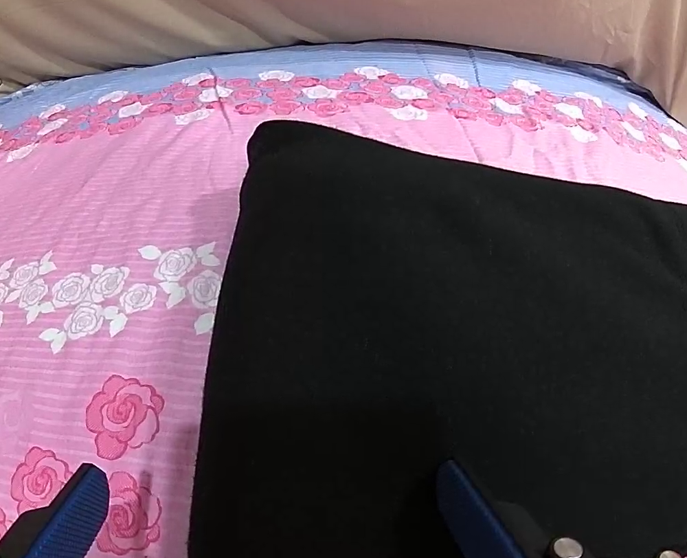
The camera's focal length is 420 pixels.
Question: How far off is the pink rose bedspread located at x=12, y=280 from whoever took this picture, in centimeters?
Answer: 20.1 centimeters.

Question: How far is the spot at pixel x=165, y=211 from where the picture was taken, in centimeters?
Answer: 24.3 centimeters.

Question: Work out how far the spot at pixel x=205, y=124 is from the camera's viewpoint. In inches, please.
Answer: 13.0 inches.

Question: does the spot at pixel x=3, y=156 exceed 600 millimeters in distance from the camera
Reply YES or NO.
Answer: NO.

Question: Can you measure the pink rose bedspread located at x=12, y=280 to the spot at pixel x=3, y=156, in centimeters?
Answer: 24.0 centimeters.

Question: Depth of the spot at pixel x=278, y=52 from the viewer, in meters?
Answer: 0.465 meters.

